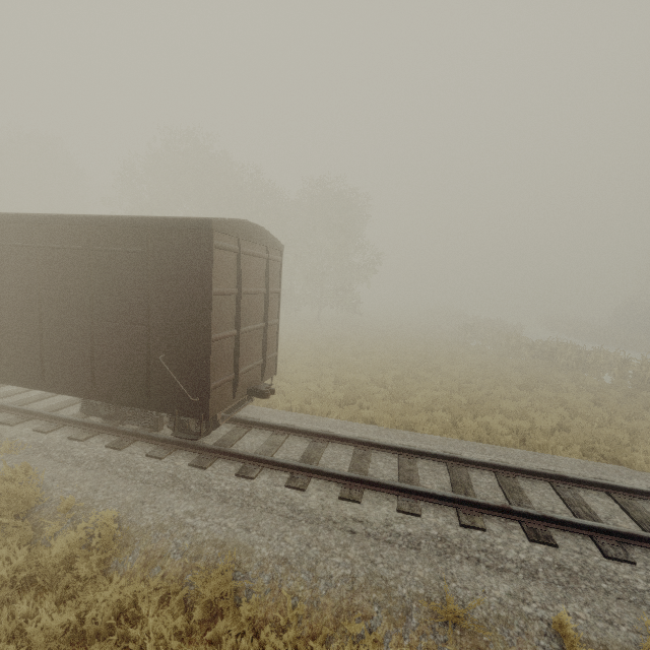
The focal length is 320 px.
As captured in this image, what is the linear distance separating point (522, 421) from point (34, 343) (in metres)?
13.0

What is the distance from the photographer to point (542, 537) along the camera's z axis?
17.1ft

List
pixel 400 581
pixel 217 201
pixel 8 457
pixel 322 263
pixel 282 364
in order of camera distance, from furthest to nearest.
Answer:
1. pixel 322 263
2. pixel 217 201
3. pixel 282 364
4. pixel 8 457
5. pixel 400 581

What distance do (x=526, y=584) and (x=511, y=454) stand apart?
4.21m

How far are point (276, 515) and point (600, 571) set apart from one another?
4.94 metres

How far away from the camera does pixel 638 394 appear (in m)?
14.6

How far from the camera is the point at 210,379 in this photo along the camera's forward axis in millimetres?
6012

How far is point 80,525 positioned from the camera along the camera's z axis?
479 centimetres

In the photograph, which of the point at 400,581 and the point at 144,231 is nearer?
the point at 400,581

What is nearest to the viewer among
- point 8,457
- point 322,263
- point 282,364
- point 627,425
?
point 8,457

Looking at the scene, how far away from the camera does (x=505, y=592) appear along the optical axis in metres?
4.43

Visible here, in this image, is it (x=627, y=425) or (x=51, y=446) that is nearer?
(x=51, y=446)

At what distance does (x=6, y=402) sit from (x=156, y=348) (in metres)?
6.47

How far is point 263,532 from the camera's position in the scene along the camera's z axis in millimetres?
5191

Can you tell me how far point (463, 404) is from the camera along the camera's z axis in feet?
40.4

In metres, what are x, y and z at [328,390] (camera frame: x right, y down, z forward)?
(0.14, 2.57, 12.77)

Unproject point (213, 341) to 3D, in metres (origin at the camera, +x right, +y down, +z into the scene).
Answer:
(-2.07, 0.31, 6.04)

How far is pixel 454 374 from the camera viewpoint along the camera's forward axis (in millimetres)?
16156

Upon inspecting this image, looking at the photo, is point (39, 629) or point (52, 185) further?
point (52, 185)
